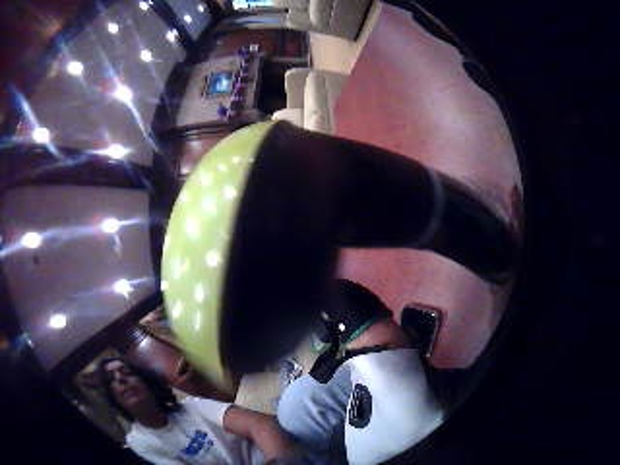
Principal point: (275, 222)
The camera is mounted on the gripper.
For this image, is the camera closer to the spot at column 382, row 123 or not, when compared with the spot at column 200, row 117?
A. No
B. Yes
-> B. Yes
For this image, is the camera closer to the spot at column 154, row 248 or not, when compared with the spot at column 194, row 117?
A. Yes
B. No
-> B. No
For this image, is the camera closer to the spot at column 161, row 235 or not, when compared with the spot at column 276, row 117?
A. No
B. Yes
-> A. No
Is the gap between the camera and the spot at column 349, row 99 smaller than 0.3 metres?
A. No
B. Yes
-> A. No
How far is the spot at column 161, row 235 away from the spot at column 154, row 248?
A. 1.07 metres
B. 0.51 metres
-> B. 0.51 metres
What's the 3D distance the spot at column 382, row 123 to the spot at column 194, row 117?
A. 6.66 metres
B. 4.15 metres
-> B. 4.15 metres
